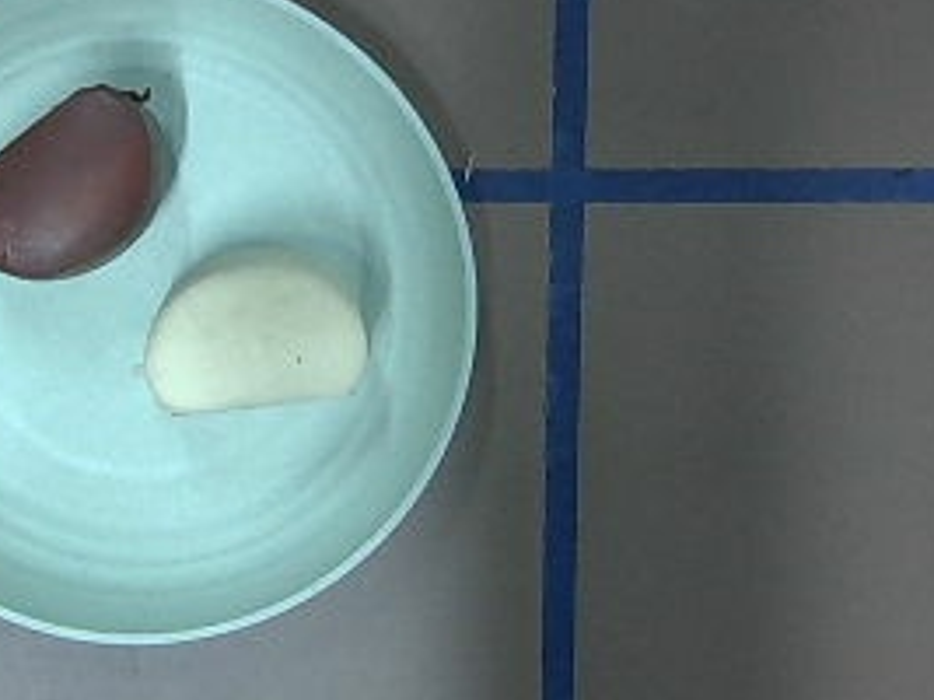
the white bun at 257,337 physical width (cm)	5.9
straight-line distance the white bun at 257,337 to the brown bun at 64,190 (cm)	6.7
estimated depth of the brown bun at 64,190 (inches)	17.6
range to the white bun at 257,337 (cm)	45.1
